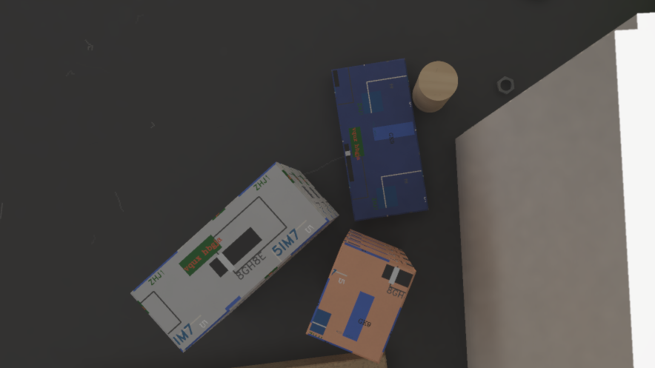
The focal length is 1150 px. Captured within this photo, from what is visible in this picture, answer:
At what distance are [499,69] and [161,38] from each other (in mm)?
211

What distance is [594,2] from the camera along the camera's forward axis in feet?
2.309

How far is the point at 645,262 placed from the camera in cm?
24.7

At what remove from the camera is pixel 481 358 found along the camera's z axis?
1.998ft

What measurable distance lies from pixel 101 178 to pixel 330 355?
0.179m

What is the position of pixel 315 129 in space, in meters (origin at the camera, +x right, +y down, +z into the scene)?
(-0.008, -0.034, 0.709)

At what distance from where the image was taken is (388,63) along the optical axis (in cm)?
68.0

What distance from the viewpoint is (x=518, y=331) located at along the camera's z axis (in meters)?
0.445

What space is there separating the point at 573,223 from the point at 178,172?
43.2 cm

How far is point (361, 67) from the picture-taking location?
2.232 feet

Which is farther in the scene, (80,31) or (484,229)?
(80,31)

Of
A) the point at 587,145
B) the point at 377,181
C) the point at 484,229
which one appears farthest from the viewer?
the point at 377,181

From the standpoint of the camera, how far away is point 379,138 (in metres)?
0.679

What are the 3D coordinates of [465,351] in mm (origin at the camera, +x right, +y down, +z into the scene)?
(85, 103, 704)

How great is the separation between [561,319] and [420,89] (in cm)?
29.4

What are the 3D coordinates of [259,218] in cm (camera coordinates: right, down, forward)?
(-3.1, 1.6, 52.5)

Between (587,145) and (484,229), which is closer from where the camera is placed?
(587,145)

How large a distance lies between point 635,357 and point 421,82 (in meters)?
0.383

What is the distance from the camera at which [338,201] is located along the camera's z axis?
70.8 cm

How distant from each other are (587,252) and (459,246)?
1.354 feet

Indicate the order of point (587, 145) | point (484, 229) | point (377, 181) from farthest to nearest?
point (377, 181) > point (484, 229) > point (587, 145)

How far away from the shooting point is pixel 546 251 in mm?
362
